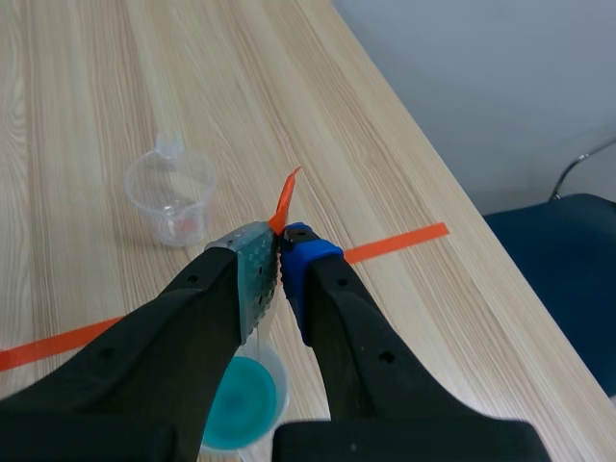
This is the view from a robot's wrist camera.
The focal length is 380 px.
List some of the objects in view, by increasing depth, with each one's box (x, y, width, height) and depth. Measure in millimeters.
- clear plastic cup: [201, 334, 88, 128], 366 mm
- orange tape strip: [0, 317, 122, 54], 381 mm
- clear plastic cup: [124, 134, 92, 112], 449 mm
- orange tape strip: [345, 222, 104, 42], 493 mm
- dark blue chair: [485, 194, 131, 202], 820 mm

